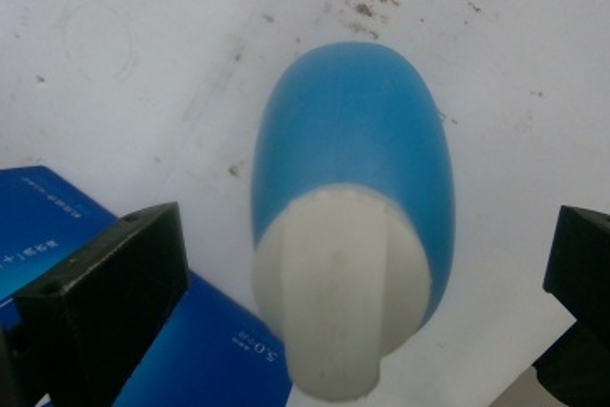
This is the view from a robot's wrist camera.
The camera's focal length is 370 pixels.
Would a ruler show the white cap as wider than 5 centimetres? Format: JSON Answer: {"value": false}
please estimate depth for the smooth blue plastic bottle
(Unit: cm) Format: JSON Answer: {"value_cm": 7.6}
